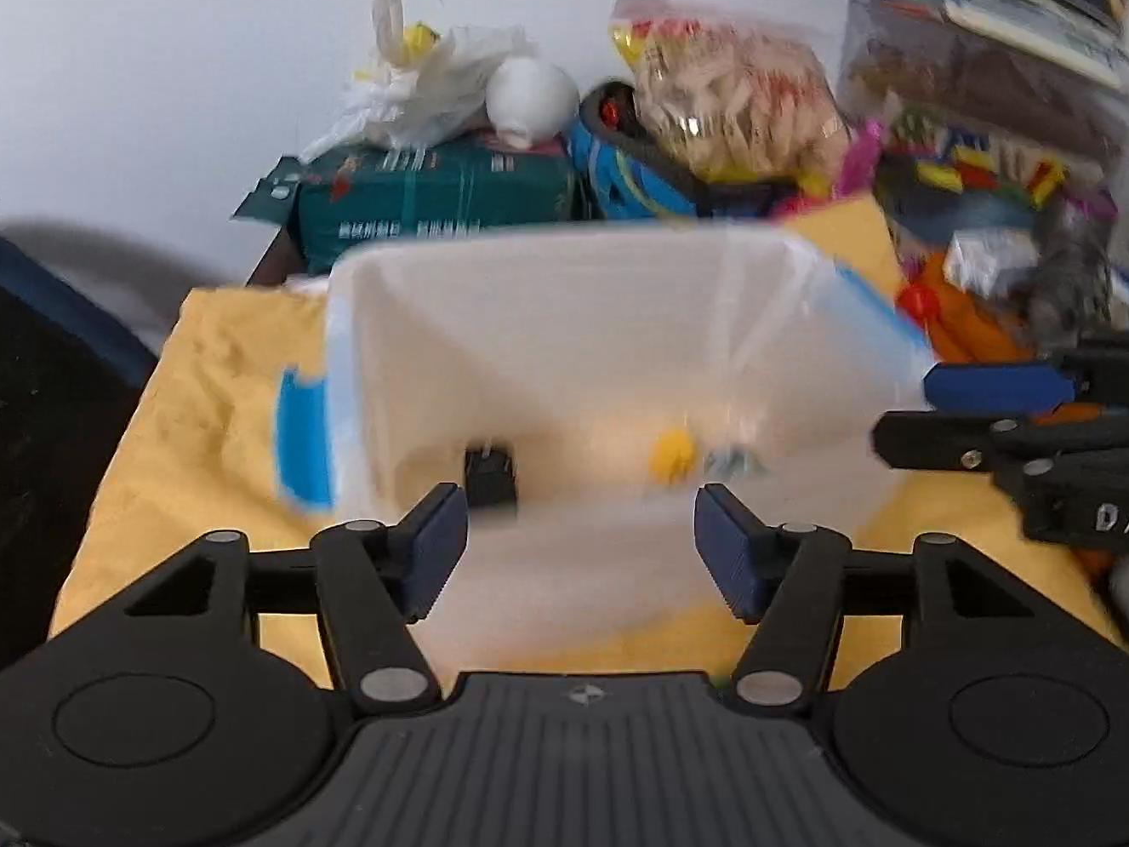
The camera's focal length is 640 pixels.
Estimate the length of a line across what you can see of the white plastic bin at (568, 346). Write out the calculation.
Real size ≈ 19.1 cm
Opposite edges: (610, 226), (651, 618)
Apparent size = sqrt((651 - 610)^2 + (618 - 226)^2) = 394 px
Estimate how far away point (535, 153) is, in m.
0.586
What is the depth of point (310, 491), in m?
0.213
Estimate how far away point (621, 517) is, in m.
0.184
